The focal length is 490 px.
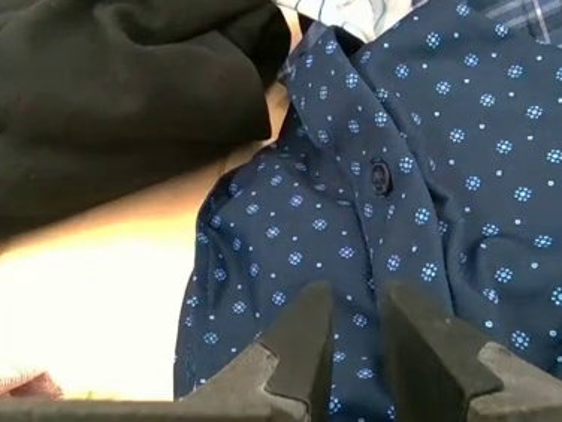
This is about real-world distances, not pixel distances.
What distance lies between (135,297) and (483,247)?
13.3 cm

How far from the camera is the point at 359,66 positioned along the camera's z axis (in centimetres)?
18.6

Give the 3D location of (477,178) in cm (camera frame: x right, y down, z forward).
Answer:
(6.2, -1.0, 15.0)

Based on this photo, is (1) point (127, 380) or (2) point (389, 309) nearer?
(2) point (389, 309)

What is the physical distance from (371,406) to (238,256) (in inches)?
2.94

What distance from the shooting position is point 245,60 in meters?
0.209

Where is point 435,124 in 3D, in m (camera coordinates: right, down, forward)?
(0.053, -0.029, 0.164)

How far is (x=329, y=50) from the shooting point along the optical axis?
190 mm

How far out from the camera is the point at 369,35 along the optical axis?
0.214m

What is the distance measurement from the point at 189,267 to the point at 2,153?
0.289 feet

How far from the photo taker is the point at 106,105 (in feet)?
0.637

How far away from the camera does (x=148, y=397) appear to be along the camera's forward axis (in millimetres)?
168

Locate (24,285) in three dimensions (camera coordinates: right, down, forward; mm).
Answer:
(-108, 31, 208)

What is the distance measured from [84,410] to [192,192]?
197mm

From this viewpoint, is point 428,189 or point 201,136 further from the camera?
point 201,136

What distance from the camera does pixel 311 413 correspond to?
0.060 meters

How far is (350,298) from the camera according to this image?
0.157 meters

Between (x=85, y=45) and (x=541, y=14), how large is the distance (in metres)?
0.175

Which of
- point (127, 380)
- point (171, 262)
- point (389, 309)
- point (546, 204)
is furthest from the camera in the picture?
point (171, 262)

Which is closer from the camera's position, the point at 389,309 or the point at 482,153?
the point at 389,309

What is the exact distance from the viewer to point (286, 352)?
7.0cm

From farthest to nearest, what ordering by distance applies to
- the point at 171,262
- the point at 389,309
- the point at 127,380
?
the point at 171,262, the point at 127,380, the point at 389,309

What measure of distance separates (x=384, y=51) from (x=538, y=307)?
0.107 metres
